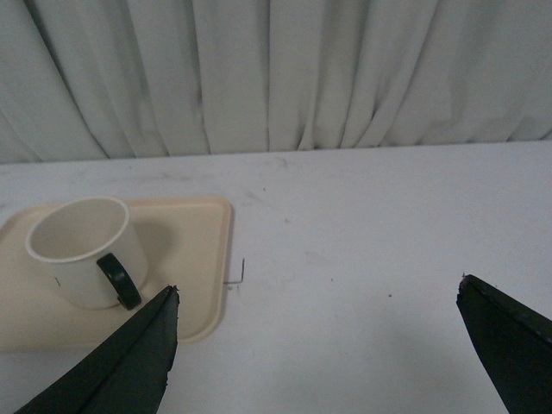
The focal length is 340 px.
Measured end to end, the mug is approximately 11.6 centimetres.
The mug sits 32.0 centimetres from the camera.
